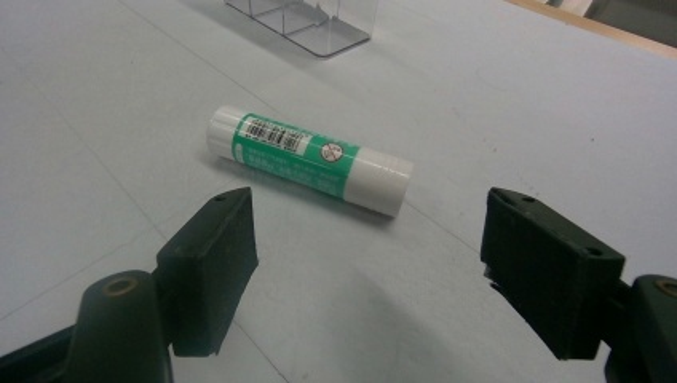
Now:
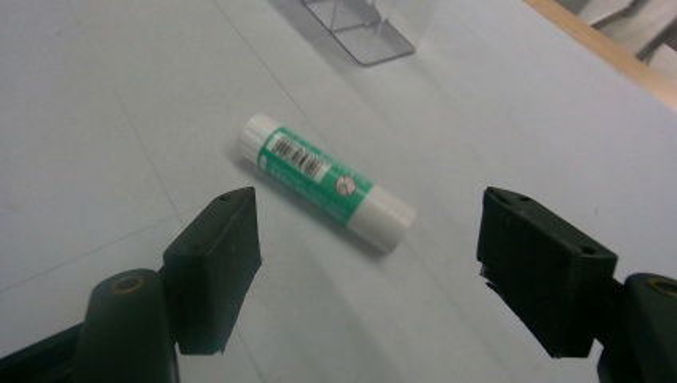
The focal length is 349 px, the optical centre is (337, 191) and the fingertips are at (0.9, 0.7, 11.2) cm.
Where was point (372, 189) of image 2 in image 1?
[361, 150]
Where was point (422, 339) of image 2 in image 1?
[457, 295]
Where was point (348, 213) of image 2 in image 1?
[341, 179]
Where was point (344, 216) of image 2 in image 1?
[337, 184]
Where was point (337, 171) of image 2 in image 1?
[319, 141]
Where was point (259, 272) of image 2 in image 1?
[256, 271]
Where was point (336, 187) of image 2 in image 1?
[321, 155]
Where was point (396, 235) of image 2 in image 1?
[398, 191]
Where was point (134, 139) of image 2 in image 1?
[95, 164]
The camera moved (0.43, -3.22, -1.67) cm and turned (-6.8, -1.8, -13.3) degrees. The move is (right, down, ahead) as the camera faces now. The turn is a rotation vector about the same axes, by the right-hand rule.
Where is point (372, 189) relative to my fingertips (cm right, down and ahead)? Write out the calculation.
In image 1: (361, 150)
Lens distortion: small
Corrected for the turn = (361, 150) rotated by (6.8, 1.8, 13.3) degrees = (386, 116)
Parallax in y = 116 − 189 = -73 px
Pixels from centre = 116 − 191 = -75 px
Depth = (focal length × move down − pixels from centre × move ahead) ÷ parallax = (349 × (-3.22) − (-75) × (-1.67)) ÷ (-73) = (-1123.78 − 125.25) ÷ (-73) = -1249.03 ÷ (-73) = 17.1 cm
Right of the camera = (x − centre x) × depth ÷ focal length = (372 − 337) × 17.1 ÷ 349 = 1.7 cm
Down from the camera = (y − centre y) × depth ÷ focal length = (189 − 191) × 17.1 ÷ 349 = -0.1 cm
From the fingertips = (right, down, depth) − fingertips = (1.7, -0.1, 17.1) − (0.9, 0.7, 11.2) = (0.8, -0.8, 5.9) cm
Between the fingers? no
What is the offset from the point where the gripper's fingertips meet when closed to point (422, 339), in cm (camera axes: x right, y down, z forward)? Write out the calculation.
In image 1: (457, 295)
Lens distortion: small
Corrected for the turn = (457, 295) rotated by (6.8, 1.8, 13.3) degrees = (443, 278)
Parallax in y = 278 − 339 = -61 px
Pixels from centre = 278 − 191 = 87 px
Depth = (focal length × move down − pixels from centre × move ahead) ÷ parallax = (349 × (-3.22) − 87 × (-1.67)) ÷ (-61) = (-1123.78 − (-145.29)) ÷ (-61) = -978.49 ÷ (-61) = 16.0 cm
Right of the camera = (x − centre x) × depth ÷ focal length = (422 − 337) × 16.0 ÷ 349 = 3.9 cm
Down from the camera = (y − centre y) × depth ÷ focal length = (339 − 191) × 16.0 ÷ 349 = 6.8 cm
From the fingertips = (right, down, depth) − fingertips = (3.9, 6.8, 16.0) − (0.9, 0.7, 11.2) = (3.0, 6.1, 4.8) cm
Between the fingers? no
